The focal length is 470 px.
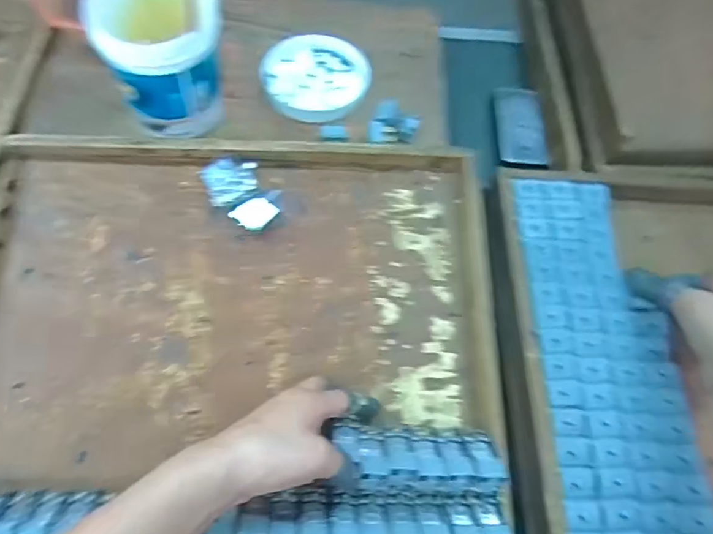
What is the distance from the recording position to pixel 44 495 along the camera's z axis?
0.373 metres

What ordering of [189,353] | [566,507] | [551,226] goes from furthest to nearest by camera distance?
[551,226]
[189,353]
[566,507]

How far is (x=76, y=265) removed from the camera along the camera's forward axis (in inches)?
17.43

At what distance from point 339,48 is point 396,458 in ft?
1.564

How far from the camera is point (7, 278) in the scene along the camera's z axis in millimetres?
429

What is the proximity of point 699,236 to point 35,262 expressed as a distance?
0.684 metres

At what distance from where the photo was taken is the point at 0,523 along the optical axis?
345mm

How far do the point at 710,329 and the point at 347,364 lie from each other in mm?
297

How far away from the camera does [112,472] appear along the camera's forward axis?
406 mm

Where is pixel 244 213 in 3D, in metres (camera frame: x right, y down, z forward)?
(-0.113, -0.054, 0.462)

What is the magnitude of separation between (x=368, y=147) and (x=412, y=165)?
0.169 ft

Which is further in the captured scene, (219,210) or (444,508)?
(219,210)

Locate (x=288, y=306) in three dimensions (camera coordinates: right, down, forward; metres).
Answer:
(-0.069, 0.040, 0.466)

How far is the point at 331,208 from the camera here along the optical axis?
0.482 meters

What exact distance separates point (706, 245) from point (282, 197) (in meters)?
0.444

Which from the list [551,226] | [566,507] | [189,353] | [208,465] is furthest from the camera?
[551,226]

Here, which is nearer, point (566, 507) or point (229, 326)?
point (566, 507)

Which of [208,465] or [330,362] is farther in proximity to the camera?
[330,362]

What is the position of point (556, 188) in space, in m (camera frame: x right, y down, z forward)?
(0.208, -0.082, 0.516)

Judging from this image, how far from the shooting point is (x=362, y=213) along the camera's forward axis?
1.633 ft

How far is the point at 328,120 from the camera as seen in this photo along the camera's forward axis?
55.4 cm

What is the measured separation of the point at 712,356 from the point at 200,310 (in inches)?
17.11

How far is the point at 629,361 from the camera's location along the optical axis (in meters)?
0.453
